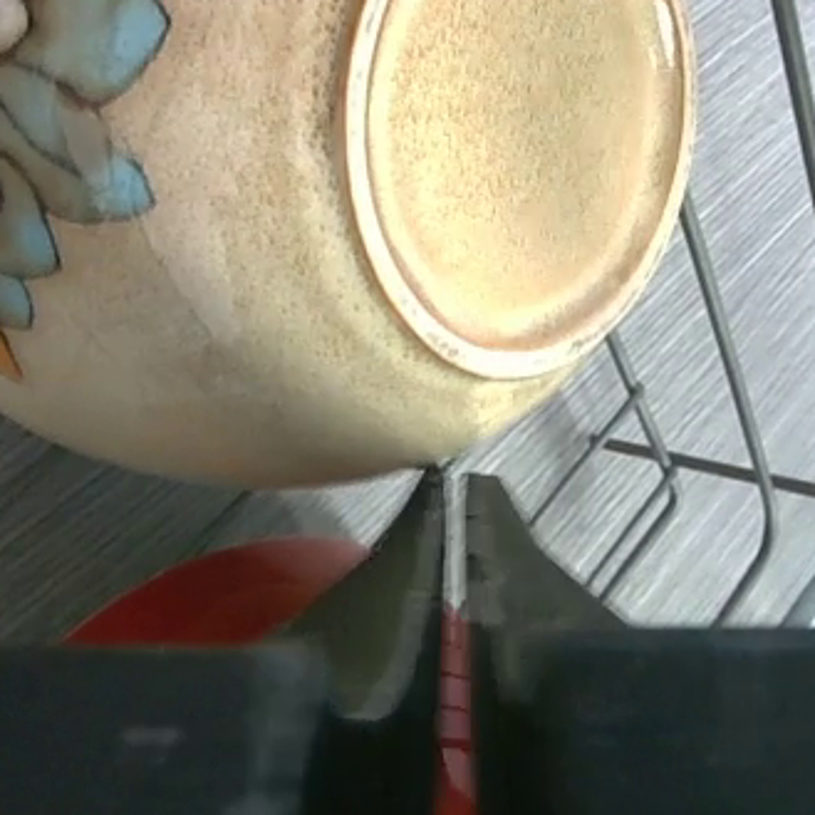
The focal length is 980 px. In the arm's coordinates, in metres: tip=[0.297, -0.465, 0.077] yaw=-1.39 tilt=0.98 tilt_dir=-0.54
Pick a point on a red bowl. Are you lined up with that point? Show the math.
Red bowl: pixel (251, 573)
Going straight down, the gripper lands at: (249, 416)
Offset right in the picture ≈ -0.012 m
Offset up in the picture ≈ -0.022 m
Picture right, in the arm's axes = (cos(yaw), sin(yaw)) = (cos(-1.39), sin(-1.39)) = (0.180, -0.984)
Picture up, in the arm's axes = (-sin(yaw), cos(yaw)) = (0.984, 0.180)
Move = offset right × picture right + offset up × picture up = -0.012 × (0.180, -0.984) + (-0.022) × (0.984, 0.180) = (-0.024, 0.008) m
Target = tip + move = (0.297, -0.465) + (-0.024, 0.008) = (0.273, -0.457) m
Length of the move = √((-0.024)² + 0.008²) = 0.025 m
Lined up (within 0.02 m)? 0.025 ≥ 0.02, so no
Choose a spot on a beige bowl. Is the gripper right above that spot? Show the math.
Beige bowl: pixel (258, 95)
Going straight down, the gripper lands at: (249, 416)
Offset right in the picture ≈ -0.048 m
Offset up in the picture ≈ 0.055 m
Picture right, in the arm's axes = (cos(yaw), sin(yaw)) = (cos(-1.39), sin(-1.39)) = (0.180, -0.984)
Picture up, in the arm's axes = (-sin(yaw), cos(yaw)) = (0.984, 0.180)
Move = offset right × picture right + offset up × picture up = -0.048 × (0.180, -0.984) + 0.055 × (0.984, 0.180) = (0.045, 0.057) m
Target = tip + move = (0.297, -0.465) + (0.045, 0.057) = (0.342, -0.408) m
Length of the move = √(0.045² + 0.057²) = 0.073 m
Lined up (within 0.02 m)? 0.073 ≥ 0.02, so no
